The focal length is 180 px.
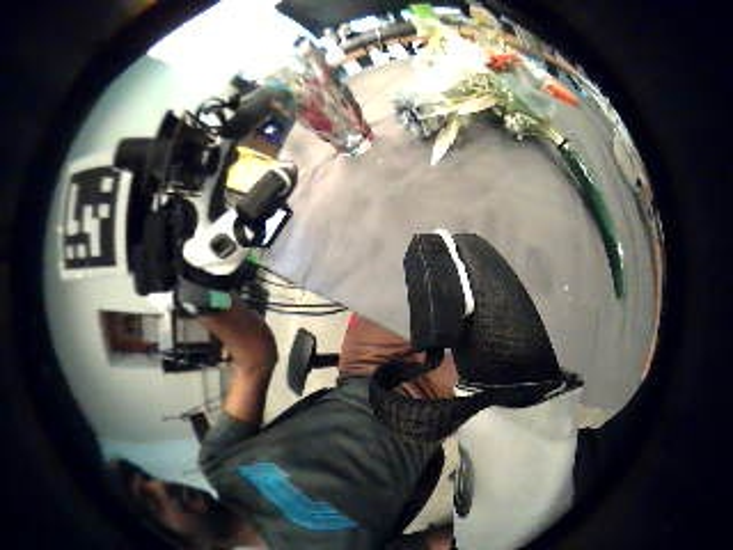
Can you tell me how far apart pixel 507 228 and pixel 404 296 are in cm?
16.1

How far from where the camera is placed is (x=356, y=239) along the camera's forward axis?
0.287m

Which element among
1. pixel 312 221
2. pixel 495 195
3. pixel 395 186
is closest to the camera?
pixel 495 195

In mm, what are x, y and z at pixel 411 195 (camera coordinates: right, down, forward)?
(86, -138, 243)

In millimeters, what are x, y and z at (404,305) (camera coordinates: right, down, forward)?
(66, 25, 228)

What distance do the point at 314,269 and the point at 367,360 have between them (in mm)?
258

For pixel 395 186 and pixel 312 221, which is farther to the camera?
pixel 312 221

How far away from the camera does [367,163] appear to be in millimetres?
297

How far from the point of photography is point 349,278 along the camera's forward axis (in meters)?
0.283

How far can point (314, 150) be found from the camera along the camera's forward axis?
0.406 m

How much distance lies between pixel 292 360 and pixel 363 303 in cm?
39.1

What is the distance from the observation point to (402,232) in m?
0.244

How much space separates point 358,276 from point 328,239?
102 mm

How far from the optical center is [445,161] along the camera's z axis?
216 millimetres

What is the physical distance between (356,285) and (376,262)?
1.89 inches

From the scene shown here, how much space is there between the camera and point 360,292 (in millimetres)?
268

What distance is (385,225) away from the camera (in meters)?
0.260

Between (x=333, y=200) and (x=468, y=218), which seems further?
(x=333, y=200)

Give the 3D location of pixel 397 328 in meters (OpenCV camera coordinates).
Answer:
(0.058, 0.056, 0.228)

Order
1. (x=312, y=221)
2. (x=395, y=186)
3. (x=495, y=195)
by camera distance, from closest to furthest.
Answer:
(x=495, y=195) < (x=395, y=186) < (x=312, y=221)

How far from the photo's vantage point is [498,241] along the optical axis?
171 millimetres

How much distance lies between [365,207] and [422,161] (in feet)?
0.406

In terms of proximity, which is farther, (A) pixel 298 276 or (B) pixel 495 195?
(A) pixel 298 276
